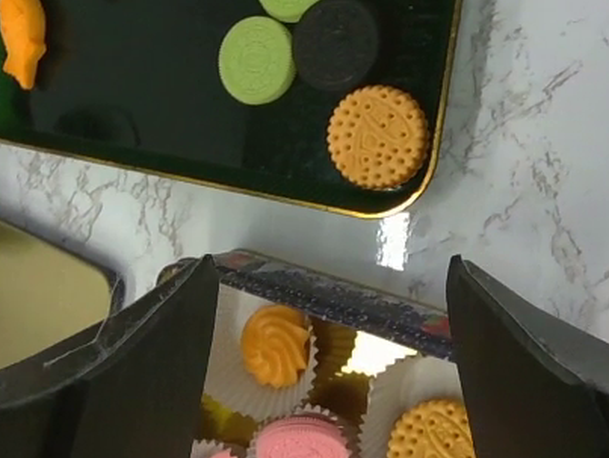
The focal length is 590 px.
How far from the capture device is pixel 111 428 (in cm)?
8.4

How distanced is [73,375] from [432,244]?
8.36 inches

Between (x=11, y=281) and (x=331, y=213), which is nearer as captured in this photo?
(x=331, y=213)

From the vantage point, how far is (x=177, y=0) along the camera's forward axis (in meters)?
0.33

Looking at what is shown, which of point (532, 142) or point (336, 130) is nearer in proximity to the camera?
point (532, 142)

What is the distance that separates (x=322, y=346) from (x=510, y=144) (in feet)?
0.43

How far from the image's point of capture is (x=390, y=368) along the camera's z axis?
25.1 centimetres

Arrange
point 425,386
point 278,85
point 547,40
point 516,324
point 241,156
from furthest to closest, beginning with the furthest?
1. point 241,156
2. point 278,85
3. point 425,386
4. point 547,40
5. point 516,324

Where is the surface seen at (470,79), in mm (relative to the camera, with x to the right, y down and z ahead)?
(75, -67, 259)

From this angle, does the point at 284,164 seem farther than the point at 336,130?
Yes

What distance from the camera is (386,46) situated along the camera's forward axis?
266 millimetres

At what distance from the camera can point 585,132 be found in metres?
0.24

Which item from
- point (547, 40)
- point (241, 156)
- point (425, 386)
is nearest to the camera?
point (547, 40)

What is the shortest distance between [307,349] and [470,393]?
0.17 metres

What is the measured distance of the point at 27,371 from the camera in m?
0.09

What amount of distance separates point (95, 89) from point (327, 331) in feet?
0.68

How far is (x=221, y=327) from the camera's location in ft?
1.05

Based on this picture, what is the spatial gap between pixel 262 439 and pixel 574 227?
0.565 feet

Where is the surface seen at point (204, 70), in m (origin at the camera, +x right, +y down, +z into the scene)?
(-0.055, -0.088, 0.324)

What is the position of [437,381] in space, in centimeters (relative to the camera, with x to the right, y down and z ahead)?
(6.0, 6.8, 26.5)

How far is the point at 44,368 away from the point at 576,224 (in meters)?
0.22

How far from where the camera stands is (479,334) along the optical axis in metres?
0.12

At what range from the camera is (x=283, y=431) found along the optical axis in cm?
28.0
